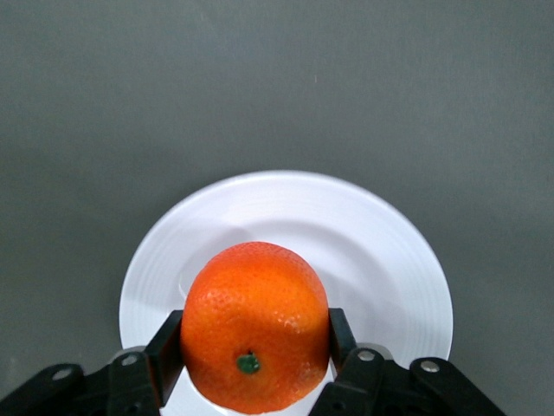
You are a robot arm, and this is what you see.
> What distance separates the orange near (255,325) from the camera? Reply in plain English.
About 0.123 m.
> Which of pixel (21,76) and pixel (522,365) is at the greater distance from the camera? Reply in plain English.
Pixel (522,365) is further.
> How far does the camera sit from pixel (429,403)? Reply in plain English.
Its depth is about 0.096 m.
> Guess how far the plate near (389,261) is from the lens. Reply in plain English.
About 0.211 m.
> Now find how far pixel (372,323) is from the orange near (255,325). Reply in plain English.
Approximately 0.135 m.
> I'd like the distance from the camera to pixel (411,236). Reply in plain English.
0.201 m, roughly.
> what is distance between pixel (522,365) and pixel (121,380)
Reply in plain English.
About 0.290 m, straight-line.
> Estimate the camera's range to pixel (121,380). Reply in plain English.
Maybe 0.101 m.
